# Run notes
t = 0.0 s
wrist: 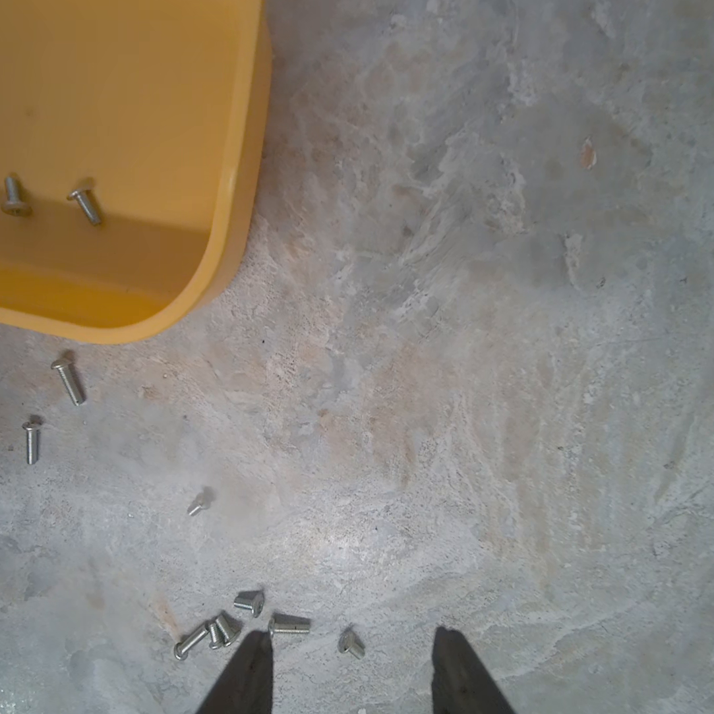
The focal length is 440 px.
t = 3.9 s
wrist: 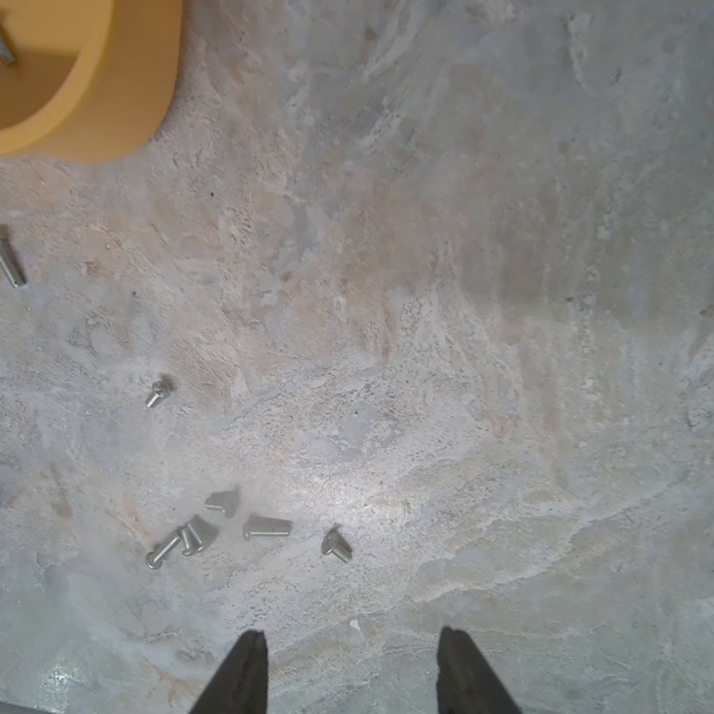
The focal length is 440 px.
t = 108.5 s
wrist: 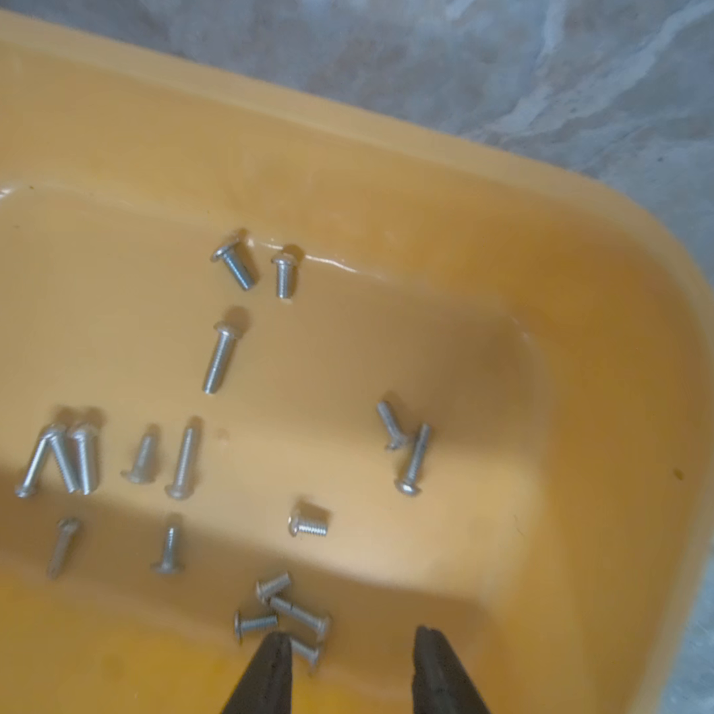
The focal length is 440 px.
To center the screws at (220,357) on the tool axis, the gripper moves 48 mm to the left and 29 mm up.
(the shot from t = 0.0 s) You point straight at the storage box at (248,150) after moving 41 mm to the left and 91 mm up.
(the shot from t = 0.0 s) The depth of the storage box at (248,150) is 169 mm.
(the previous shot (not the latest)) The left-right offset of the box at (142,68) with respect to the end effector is 73 mm to the left.
